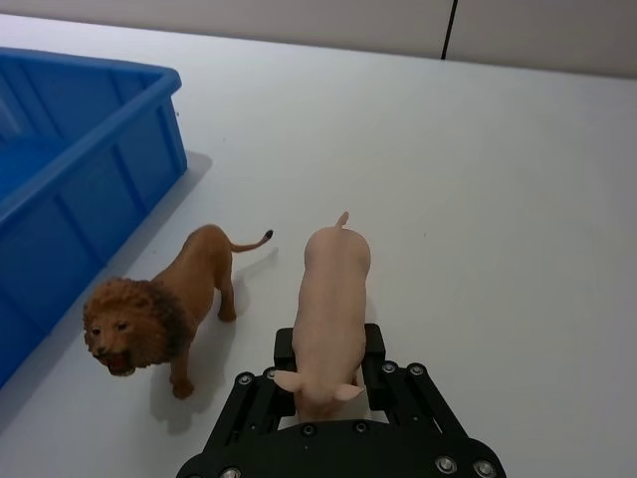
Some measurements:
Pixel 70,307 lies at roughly 21.1 cm from the camera.
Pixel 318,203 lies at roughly 27.5 cm from the camera.
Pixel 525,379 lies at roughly 18.7 cm from the camera.
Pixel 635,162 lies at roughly 31.2 cm from the camera.
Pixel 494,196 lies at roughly 28.2 cm from the camera.
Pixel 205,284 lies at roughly 17.3 cm from the camera.
